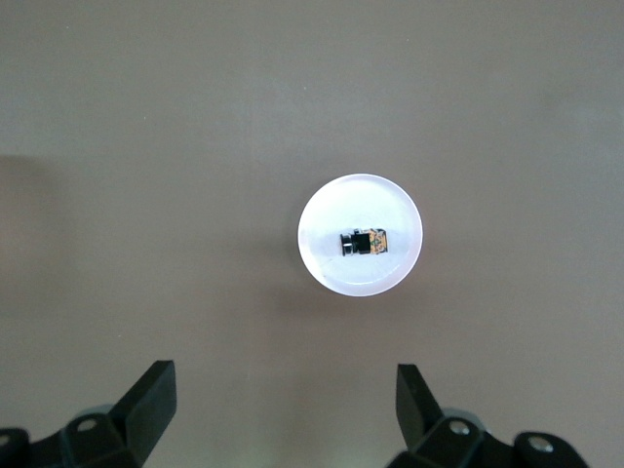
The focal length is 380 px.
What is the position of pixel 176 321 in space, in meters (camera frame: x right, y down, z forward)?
(-0.223, 0.139, 0.610)

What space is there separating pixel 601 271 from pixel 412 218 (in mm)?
313

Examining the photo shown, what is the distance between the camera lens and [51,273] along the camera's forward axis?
1.965 ft

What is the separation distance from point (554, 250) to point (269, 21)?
54.6 cm

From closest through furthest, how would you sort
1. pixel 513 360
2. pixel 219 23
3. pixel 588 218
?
pixel 219 23
pixel 588 218
pixel 513 360

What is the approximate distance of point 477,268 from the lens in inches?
23.13

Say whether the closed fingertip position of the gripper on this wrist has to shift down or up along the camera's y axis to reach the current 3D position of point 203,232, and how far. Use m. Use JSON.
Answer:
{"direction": "up", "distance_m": 0.065}

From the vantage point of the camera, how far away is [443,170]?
0.56m

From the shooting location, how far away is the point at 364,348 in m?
0.61

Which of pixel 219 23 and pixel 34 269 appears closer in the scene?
pixel 219 23

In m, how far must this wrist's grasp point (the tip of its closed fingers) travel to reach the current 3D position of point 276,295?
0.44

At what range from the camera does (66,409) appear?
2.096 feet

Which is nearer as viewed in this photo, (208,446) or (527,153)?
(527,153)

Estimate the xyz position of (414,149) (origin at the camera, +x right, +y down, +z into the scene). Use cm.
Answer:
(14.9, -12.8, 55.9)

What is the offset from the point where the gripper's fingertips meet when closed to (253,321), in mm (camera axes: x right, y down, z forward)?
(-88, 78, 444)

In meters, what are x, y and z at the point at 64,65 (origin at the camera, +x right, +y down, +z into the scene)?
(-0.365, -0.248, 0.546)

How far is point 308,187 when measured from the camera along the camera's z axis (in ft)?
1.87

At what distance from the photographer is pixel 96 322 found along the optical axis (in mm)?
612

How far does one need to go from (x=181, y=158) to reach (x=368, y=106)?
0.29 meters

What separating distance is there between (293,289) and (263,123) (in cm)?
25.7

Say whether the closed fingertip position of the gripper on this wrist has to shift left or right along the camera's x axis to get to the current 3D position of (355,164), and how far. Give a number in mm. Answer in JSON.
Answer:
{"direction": "right", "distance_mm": 72}

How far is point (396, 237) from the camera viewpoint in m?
0.58

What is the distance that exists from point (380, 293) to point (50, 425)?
61.0 cm

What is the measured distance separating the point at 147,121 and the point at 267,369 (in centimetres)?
43.1

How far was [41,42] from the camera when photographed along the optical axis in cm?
54.1

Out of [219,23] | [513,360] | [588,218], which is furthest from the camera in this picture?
[513,360]

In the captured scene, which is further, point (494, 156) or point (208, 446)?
point (208, 446)
